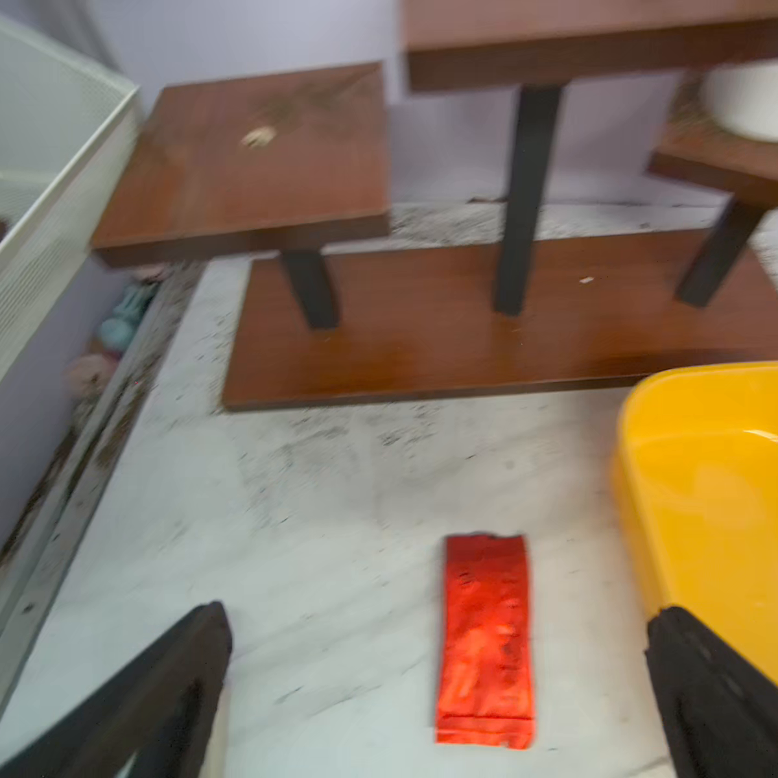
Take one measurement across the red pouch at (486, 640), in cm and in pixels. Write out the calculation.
Physical size ≈ 5.0 cm
Edges: (442, 639), (529, 642)
Apparent size = sqrt((529 - 442)^2 + (642 - 639)^2) = 87 px
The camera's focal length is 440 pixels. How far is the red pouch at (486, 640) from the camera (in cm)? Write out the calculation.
Depth = focal length * physical size / apparent size = 440 * 5.0 / 87 = 25.3 cm
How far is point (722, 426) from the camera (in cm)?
32.1
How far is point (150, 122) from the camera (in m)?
0.27
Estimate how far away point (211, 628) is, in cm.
9.0
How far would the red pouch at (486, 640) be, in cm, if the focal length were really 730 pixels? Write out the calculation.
Depth = focal length * physical size / apparent size = 730 * 5.0 / 87 = 42.0 cm
